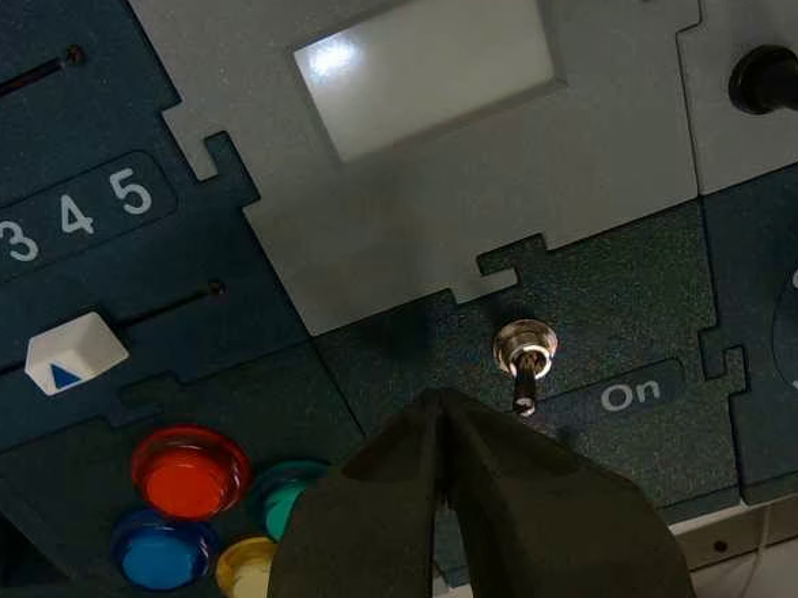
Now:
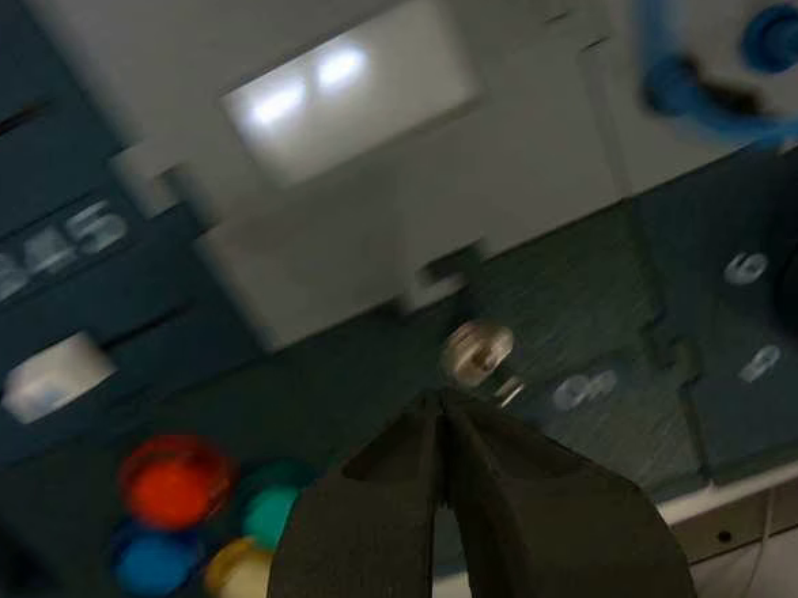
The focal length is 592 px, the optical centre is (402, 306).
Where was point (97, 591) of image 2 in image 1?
[93, 583]
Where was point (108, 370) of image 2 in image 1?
[123, 352]
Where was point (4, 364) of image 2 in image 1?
[9, 340]
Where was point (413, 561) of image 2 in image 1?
on the gripper
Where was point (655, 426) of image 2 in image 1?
[697, 437]
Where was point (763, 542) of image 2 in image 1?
[759, 553]
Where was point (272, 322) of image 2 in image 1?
[302, 310]
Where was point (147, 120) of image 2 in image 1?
[193, 77]
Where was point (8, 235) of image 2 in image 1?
[27, 197]
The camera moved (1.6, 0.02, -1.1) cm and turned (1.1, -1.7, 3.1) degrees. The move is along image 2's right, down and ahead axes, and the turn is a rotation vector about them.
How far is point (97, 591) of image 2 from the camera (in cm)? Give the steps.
Match in image 1: (93, 583)
Lens distortion: small
Without the rotation = (93, 583) rotated by (-1.1, 1.7, -3.1) degrees = (128, 609)
Disparity in x = 128 - 97 = 31 px
Pixels from centre = 128 - 402 = -274 px
Depth = (focal length * move right - pixels from centre * move ahead) / disparity = (592 * 1.6 - (-274) * (-1.1)) / 31 = (947.2 - 301.4) / 31 = 645.8 / 31 = 20.8 cm
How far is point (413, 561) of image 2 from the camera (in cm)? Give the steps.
Match in image 1: it moves with the camera, so can't triangulate
Depth ~ 7.0 cm
